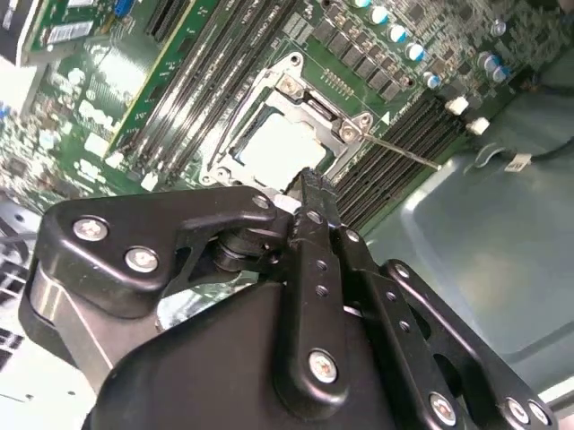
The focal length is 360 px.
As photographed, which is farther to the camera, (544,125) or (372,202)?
(372,202)

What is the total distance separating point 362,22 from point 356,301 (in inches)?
6.20

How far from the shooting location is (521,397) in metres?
0.084

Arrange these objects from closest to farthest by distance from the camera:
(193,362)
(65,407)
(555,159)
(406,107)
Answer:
1. (193,362)
2. (555,159)
3. (406,107)
4. (65,407)

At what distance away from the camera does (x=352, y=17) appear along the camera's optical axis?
18.8cm

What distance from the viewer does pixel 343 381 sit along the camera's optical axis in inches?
2.44

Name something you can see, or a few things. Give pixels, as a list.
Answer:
- wire locking lever (406, 154)

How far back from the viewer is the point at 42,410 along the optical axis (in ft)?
0.775

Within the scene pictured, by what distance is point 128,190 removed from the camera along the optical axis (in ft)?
0.789

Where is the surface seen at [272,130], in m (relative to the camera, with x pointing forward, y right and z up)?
(0.213, -0.008, 0.050)

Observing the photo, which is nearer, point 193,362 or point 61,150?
point 193,362

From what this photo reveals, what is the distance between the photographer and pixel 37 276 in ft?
0.229

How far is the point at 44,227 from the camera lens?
6.6 cm

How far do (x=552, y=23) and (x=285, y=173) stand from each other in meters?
0.169

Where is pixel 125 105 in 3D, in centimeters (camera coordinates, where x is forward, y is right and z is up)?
(21.0, -9.5, 6.4)

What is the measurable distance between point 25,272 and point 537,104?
37.3cm

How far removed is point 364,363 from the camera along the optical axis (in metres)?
0.077

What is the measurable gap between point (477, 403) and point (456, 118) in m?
0.172
